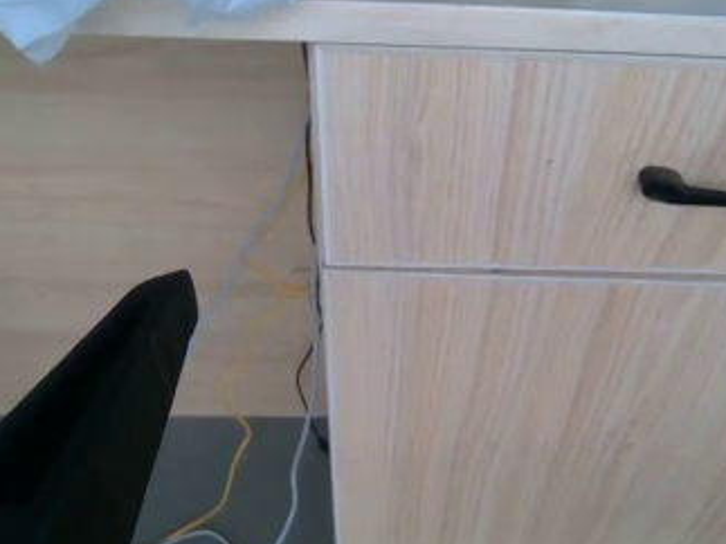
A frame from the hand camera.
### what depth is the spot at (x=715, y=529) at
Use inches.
About 23.6 in from the camera.

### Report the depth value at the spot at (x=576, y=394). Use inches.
It's roughly 19.1 in from the lens.

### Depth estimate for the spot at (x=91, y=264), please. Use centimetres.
It's about 104.2 cm away.

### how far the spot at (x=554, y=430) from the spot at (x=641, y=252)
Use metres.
Approximately 0.158 m.

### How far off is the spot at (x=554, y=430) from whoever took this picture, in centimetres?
51.2 cm.

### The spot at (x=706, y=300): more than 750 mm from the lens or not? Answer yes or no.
No.

